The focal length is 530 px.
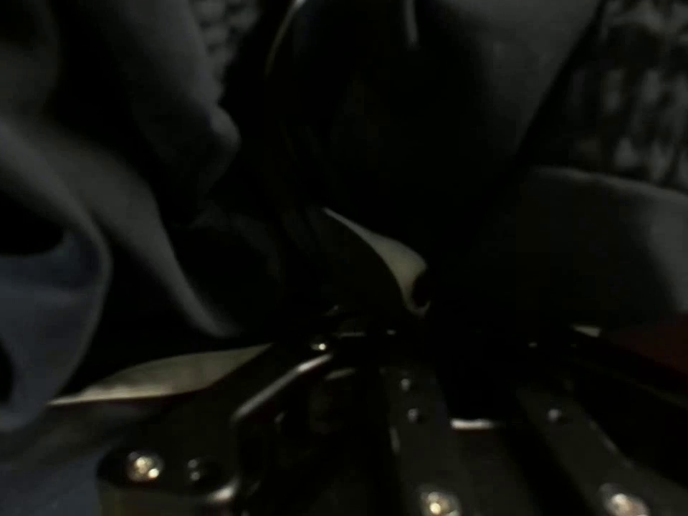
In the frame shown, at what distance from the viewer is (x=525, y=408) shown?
9.3 centimetres

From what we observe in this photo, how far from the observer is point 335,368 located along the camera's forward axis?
0.394 ft

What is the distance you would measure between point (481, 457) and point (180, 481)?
0.049m

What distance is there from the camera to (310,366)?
0.112 meters

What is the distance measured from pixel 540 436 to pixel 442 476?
21 mm

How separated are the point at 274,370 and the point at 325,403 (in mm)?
20

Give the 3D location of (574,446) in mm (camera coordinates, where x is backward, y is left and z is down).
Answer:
(-81, -34, 28)

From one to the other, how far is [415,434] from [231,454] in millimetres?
31

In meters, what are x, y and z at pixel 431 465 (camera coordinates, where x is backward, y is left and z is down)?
(-0.076, -0.012, 0.030)

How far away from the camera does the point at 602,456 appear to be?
0.258ft

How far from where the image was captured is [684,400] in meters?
0.104

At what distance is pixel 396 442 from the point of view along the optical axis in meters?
0.080

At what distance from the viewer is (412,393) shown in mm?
96

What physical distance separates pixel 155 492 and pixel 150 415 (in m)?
0.074

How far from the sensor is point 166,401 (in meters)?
0.147

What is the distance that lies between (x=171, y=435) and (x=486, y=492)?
0.052m

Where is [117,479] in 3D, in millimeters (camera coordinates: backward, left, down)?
(-78, 34, 34)

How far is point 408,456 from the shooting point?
77 mm
